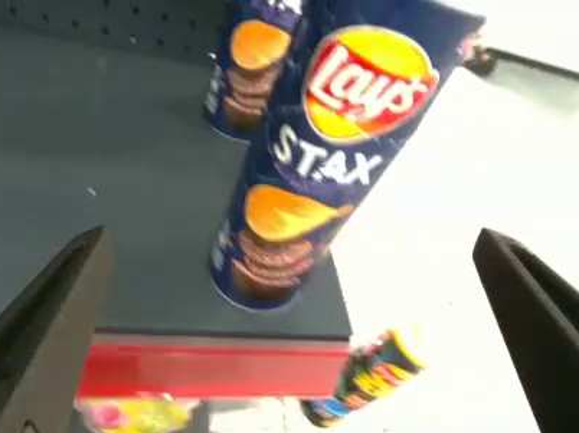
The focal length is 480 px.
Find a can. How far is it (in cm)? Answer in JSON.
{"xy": [376, 52], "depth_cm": 16.3}
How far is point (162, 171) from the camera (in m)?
0.35
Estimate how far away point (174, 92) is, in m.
0.41
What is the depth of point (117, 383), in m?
0.27
